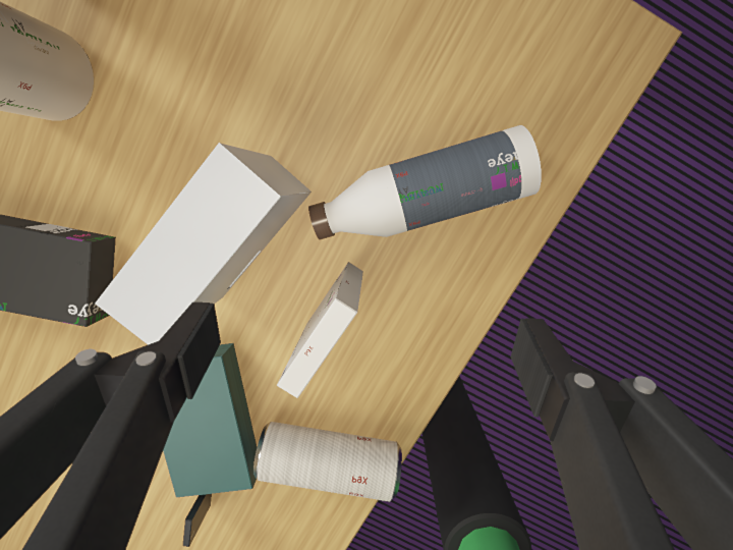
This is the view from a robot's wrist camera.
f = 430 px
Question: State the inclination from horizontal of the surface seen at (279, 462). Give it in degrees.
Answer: 17

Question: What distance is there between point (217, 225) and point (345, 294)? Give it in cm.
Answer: 9.4

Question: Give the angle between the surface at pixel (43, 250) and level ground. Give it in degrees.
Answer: 0

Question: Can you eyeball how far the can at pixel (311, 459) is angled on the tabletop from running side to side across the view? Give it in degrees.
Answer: 9

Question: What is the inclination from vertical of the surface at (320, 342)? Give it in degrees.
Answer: 90

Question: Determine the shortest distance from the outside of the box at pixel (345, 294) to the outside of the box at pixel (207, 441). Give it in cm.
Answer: 7.5

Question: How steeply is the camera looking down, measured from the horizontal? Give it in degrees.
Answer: 78

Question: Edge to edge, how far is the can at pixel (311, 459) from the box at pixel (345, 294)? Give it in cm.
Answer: 9.1

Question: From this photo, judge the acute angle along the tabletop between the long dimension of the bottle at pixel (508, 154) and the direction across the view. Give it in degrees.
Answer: 16

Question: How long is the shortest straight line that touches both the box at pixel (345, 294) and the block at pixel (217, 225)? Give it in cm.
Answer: 6.6

